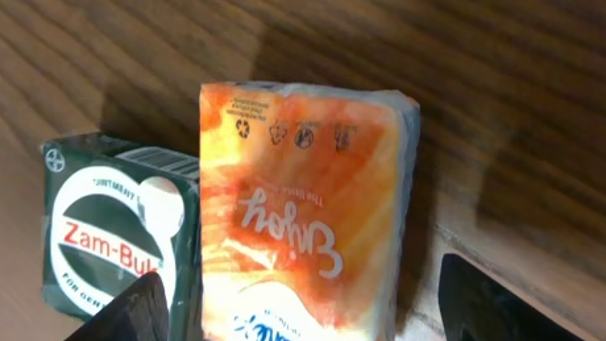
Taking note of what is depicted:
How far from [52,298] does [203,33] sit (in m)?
0.11

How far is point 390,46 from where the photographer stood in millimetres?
112

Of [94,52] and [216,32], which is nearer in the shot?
[216,32]

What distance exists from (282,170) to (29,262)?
0.16m

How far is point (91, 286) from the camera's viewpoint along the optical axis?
0.14 metres

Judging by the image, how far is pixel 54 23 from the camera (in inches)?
6.30

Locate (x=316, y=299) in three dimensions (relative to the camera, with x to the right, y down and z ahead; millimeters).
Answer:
(3, 30, 102)

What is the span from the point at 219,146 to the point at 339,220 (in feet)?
0.12

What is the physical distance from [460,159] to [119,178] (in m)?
0.10

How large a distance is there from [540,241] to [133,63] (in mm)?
137

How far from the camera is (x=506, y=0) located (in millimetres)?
99

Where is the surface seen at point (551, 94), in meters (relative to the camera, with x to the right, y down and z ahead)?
(0.058, -0.018, 0.100)

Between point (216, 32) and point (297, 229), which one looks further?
point (216, 32)

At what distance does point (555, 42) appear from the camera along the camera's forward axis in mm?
97

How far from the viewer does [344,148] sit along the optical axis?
0.09 m

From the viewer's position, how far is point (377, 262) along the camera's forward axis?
9.6 centimetres

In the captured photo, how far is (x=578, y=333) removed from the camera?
109 millimetres

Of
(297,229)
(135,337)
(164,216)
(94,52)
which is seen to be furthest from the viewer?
(94,52)

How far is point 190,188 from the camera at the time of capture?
0.390 feet

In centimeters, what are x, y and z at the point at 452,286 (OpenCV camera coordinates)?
(3.1, 2.4, 9.0)

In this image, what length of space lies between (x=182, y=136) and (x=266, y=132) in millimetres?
57

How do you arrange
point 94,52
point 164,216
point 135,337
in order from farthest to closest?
1. point 94,52
2. point 164,216
3. point 135,337

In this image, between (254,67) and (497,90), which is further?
(254,67)
